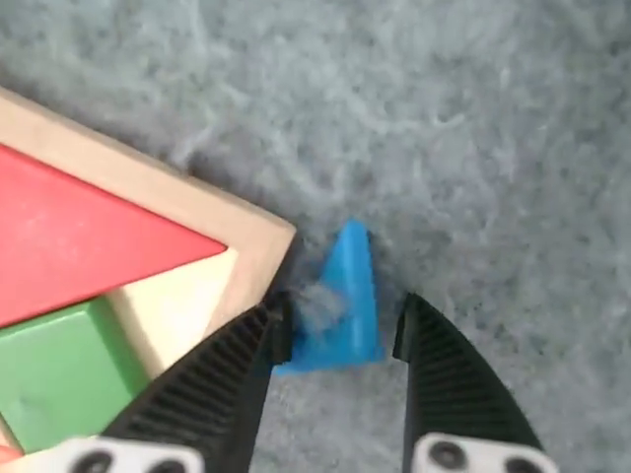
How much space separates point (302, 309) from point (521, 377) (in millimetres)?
68

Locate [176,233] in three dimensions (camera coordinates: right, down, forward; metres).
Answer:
(-0.031, 0.001, 0.105)

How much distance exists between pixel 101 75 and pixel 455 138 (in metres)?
0.086

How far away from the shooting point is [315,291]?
11.7 centimetres

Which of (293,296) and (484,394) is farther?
(293,296)

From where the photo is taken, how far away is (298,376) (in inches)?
5.07

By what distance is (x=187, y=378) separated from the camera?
0.092m

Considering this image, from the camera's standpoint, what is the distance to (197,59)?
0.345 ft

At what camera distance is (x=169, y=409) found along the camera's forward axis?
0.084 meters

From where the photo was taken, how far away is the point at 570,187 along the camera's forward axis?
0.116 metres

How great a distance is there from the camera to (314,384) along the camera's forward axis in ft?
0.425

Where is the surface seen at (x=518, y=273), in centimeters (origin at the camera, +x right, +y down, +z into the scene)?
(5.6, 1.2, 12.2)

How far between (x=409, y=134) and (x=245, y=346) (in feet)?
0.212

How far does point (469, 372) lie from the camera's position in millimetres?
93

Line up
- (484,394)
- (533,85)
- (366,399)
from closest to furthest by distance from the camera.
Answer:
1. (484,394)
2. (533,85)
3. (366,399)

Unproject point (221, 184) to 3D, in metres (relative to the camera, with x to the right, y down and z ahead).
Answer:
(-0.022, -0.012, 0.113)

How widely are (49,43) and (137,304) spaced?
66mm

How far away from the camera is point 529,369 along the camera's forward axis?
13.0cm

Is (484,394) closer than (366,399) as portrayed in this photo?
Yes

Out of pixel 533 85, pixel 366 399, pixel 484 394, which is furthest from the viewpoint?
pixel 366 399

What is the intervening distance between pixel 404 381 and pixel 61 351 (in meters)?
0.092

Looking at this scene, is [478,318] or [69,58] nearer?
[69,58]

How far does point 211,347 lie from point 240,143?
0.161 feet
